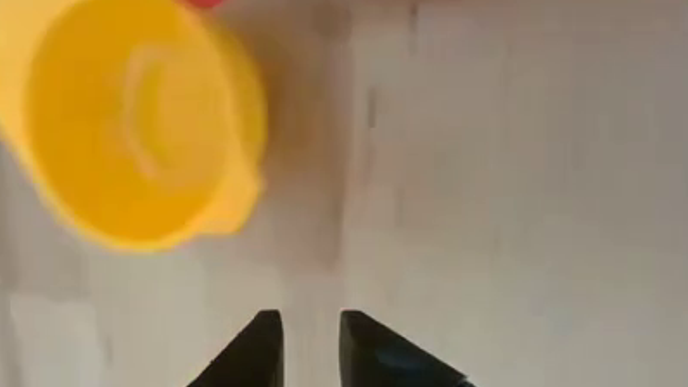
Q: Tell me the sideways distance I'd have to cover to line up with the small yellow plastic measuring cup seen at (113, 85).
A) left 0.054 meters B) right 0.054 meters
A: A) left 0.054 meters
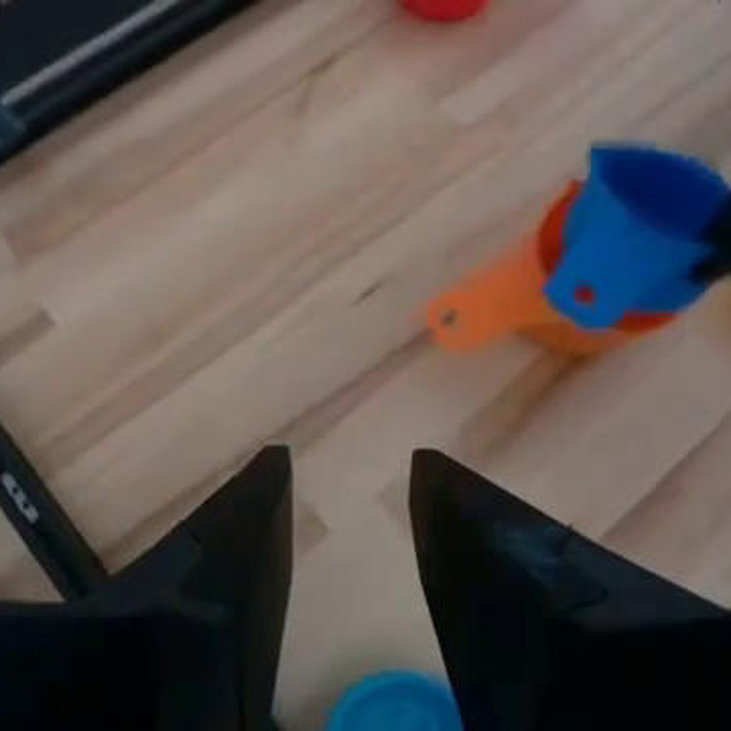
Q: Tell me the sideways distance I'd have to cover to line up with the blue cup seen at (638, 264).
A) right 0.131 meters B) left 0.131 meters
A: A) right 0.131 meters
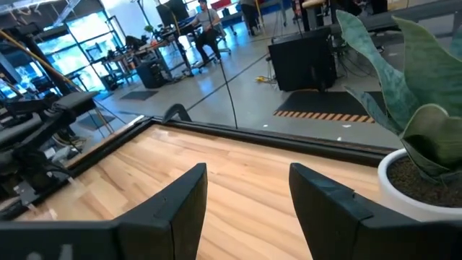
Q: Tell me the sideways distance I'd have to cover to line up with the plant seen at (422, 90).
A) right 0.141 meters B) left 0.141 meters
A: A) right 0.141 meters
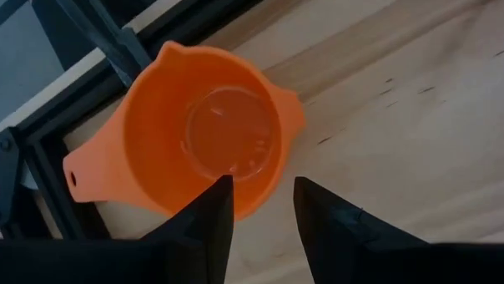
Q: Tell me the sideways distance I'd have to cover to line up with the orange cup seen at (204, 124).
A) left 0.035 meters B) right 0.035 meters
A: A) left 0.035 meters
